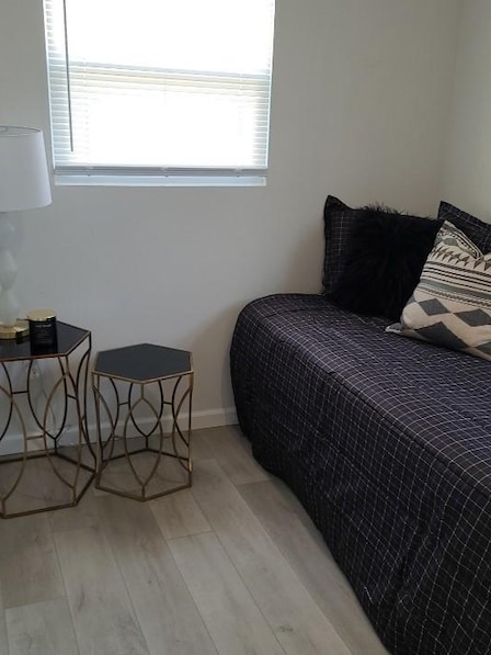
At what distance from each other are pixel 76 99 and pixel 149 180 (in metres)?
0.40

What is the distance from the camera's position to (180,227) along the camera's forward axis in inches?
102

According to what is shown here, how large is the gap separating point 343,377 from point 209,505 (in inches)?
27.8

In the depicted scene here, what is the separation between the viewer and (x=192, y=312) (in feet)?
8.90

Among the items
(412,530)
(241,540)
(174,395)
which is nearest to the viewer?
(412,530)

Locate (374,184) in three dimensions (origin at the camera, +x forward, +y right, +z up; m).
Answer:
(2.89, 0.58, 0.64)

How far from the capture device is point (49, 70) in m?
2.30

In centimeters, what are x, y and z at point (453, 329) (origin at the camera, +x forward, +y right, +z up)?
(224, 72, -1)

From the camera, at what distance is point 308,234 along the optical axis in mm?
2820

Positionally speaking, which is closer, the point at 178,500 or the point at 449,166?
the point at 178,500

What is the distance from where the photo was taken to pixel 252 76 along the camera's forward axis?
2578mm

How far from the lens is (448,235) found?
2.46 m

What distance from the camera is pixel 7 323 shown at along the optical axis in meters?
2.23

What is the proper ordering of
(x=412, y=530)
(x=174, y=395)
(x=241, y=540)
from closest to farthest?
(x=412, y=530) < (x=241, y=540) < (x=174, y=395)

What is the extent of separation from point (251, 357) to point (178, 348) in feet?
1.15

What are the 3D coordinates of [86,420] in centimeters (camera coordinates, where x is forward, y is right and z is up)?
(260, -65, -38)

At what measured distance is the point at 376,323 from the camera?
8.27 ft

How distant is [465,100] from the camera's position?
2835 millimetres

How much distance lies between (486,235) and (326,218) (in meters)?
0.66

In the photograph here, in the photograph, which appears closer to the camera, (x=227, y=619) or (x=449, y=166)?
(x=227, y=619)

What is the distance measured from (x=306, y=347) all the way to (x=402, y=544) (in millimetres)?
797

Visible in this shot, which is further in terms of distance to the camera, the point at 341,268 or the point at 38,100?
the point at 341,268

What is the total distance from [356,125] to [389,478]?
5.39 ft
